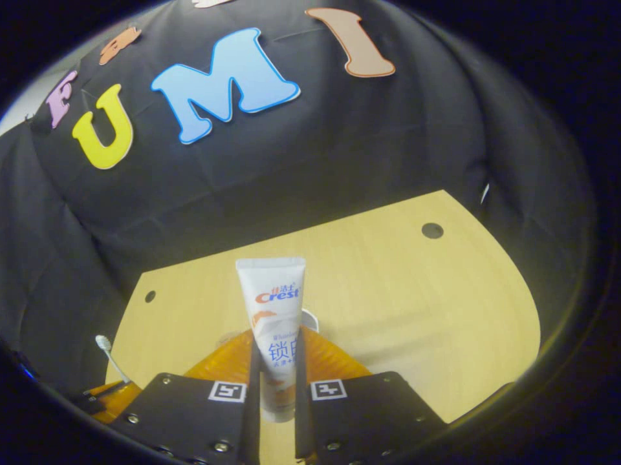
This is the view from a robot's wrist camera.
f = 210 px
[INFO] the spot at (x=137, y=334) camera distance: 33.9 centimetres.
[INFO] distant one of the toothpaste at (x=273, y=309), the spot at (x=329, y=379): The toothpaste at (x=273, y=309).
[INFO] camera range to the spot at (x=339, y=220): 59.5 centimetres.
